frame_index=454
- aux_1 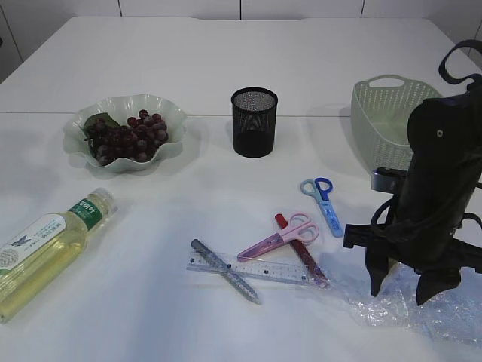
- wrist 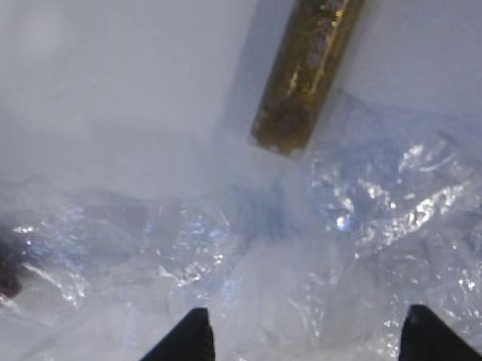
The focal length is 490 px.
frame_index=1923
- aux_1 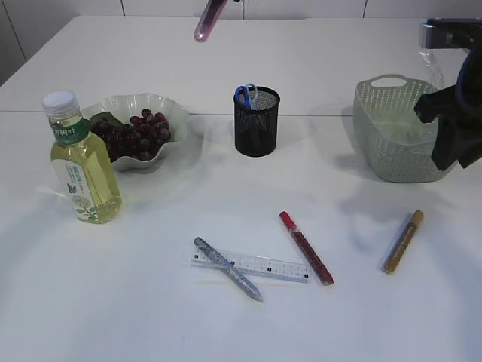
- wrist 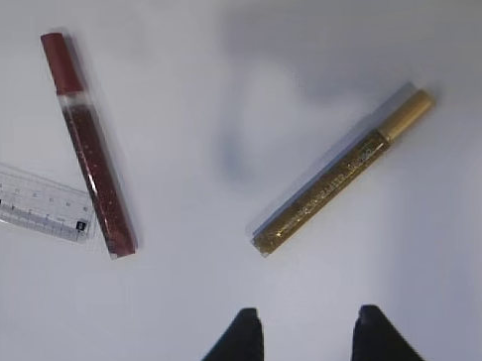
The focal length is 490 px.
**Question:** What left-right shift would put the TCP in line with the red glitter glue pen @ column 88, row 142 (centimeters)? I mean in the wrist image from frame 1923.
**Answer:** 12.1 centimetres to the left

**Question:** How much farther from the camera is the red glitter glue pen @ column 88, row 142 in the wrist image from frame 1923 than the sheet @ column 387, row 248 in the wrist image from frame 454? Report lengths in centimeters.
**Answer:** 14.2 centimetres

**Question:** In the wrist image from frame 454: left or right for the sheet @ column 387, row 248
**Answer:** right

